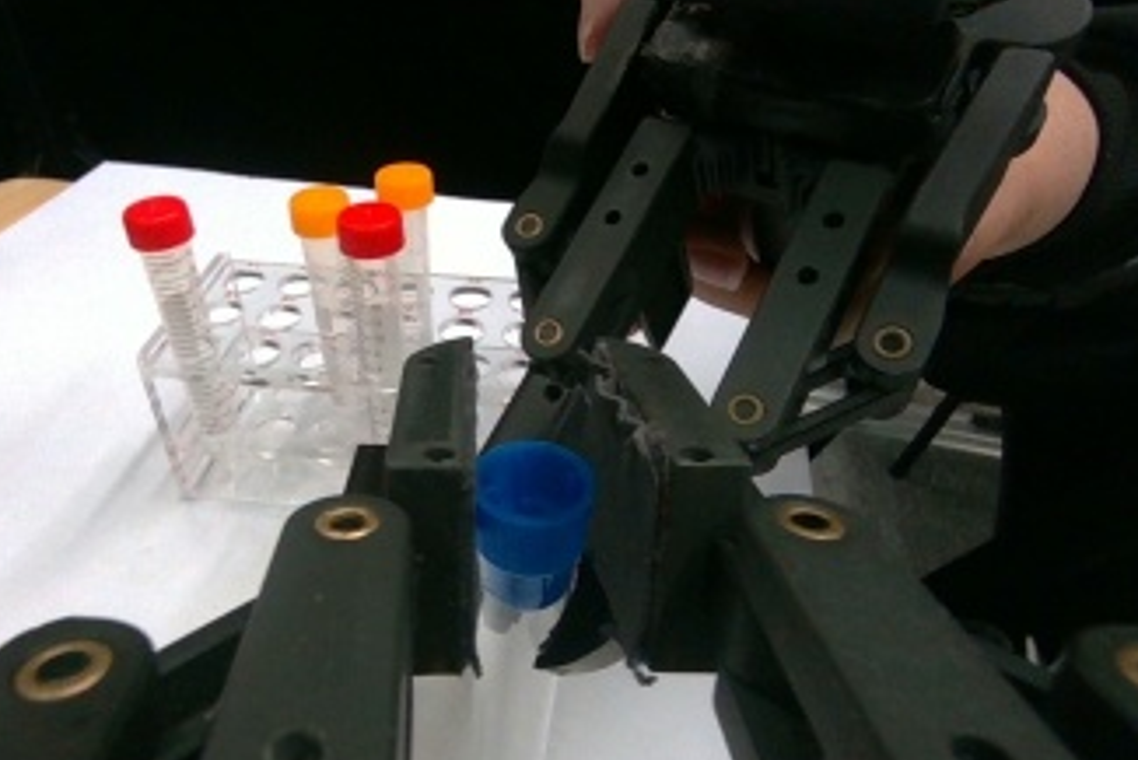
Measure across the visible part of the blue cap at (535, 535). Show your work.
Real size ≈ 2.1 cm
Edge pixels: (535, 443), (535, 607)
Size in the image = 607 − 443 = 164 px
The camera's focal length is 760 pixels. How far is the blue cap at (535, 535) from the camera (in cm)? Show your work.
Distance from the camera = focal length × real size / size in the image = 760 × 2.1 / 164 = 9.7 cm
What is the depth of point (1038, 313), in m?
0.229
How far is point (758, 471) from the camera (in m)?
0.120
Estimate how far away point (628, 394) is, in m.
0.085
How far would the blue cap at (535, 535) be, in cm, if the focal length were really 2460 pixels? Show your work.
Distance from the camera = focal length × real size / size in the image = 2460 × 2.1 / 164 = 31.5 cm
